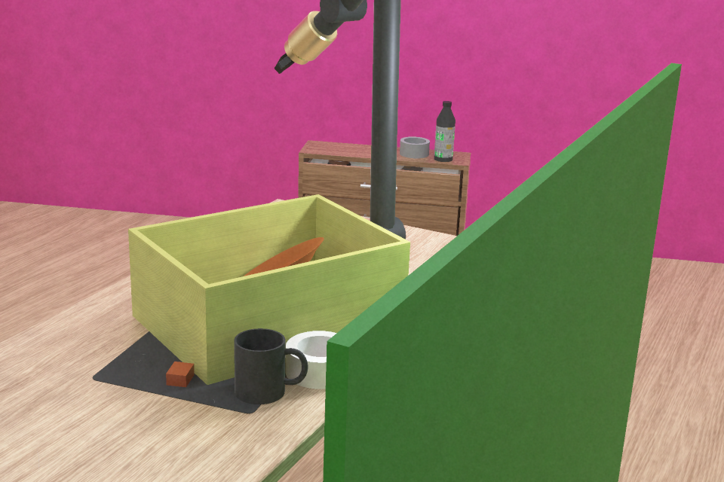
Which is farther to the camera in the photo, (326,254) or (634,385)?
(634,385)

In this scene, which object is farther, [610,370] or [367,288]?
[610,370]

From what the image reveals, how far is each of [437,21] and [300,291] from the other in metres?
2.742

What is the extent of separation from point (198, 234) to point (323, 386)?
419mm

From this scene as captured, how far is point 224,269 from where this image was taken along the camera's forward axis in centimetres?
191.9

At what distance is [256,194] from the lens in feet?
15.035

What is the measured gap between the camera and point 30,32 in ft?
14.651

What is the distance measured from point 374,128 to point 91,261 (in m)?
2.497

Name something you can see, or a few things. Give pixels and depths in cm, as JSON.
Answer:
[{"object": "mug", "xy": [263, 366], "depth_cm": 154.8}]

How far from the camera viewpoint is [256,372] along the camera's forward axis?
1.550 meters

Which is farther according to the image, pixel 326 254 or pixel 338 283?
pixel 326 254

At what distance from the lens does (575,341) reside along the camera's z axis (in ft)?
5.171

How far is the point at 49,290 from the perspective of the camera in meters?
3.859

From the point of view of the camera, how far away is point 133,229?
1.786 meters

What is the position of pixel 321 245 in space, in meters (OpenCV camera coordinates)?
(-0.080, 0.010, 2.008)

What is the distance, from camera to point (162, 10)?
14.253ft

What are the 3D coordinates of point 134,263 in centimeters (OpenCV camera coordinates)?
(-40.4, 4.1, 179.2)

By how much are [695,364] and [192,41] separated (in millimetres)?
2451
